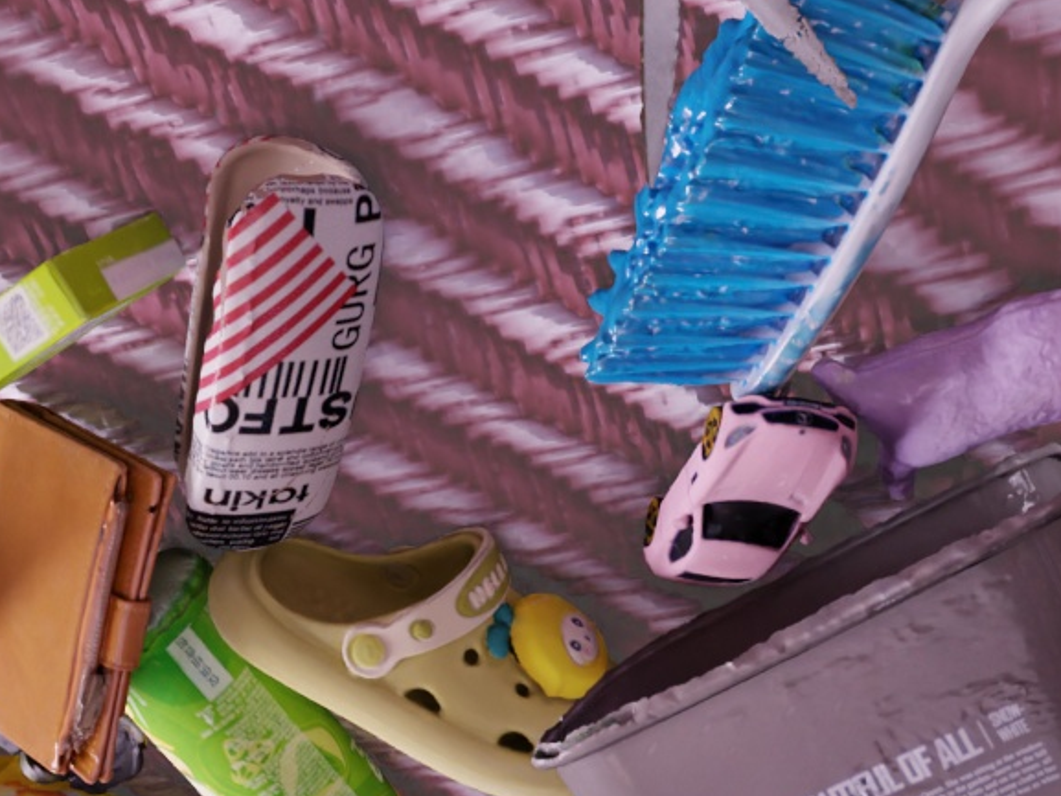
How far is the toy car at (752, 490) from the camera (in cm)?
63.6
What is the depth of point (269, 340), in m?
0.606
